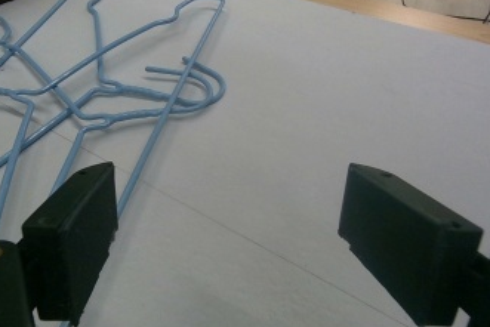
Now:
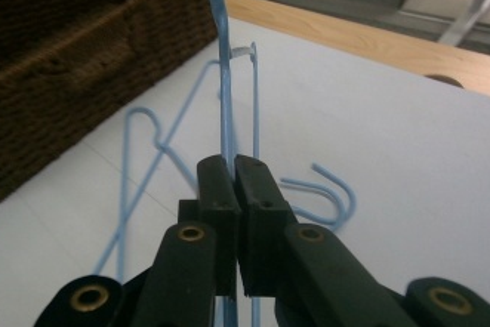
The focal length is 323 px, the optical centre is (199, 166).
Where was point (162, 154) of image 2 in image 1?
[9, 56]
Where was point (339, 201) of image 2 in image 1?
[209, 88]
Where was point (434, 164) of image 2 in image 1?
[302, 57]
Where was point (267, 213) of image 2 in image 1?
on the gripper
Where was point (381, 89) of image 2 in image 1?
[255, 4]
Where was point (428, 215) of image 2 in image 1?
[296, 94]
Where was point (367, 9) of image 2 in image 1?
hidden
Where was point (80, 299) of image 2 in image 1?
on the gripper
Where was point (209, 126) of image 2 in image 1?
[72, 32]
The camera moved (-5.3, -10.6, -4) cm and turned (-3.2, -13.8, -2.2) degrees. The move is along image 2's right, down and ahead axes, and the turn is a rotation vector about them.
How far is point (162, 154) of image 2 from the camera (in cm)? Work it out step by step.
In image 1: (9, 56)
Lens distortion: small
Without the rotation = (9, 56) rotated by (3.2, 13.8, 2.2) degrees = (104, 42)
Disparity in y = 42 - 154 = -112 px
Pixels from centre = 42 - 166 = -124 px
Depth = (focal length * move down - pixels from centre * move ahead) / disparity = (323 * (-10.6) - (-124) * (-4)) / (-112) = (-3423.8 - 496) / (-112) = -3919.8 / (-112) = 35.0 cm
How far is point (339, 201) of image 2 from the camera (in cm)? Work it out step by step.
In image 1: (209, 88)
Lens distortion: small
Without the rotation = (209, 88) rotated by (3.2, 13.8, 2.2) degrees = (293, 67)
Disparity in y = 67 - 201 = -134 px
Pixels from centre = 67 - 166 = -99 px
Depth = (focal length * move down - pixels from centre * move ahead) / disparity = (323 * (-10.6) - (-99) * (-4)) / (-134) = (-3423.8 - 396) / (-134) = -3819.8 / (-134) = 28.5 cm
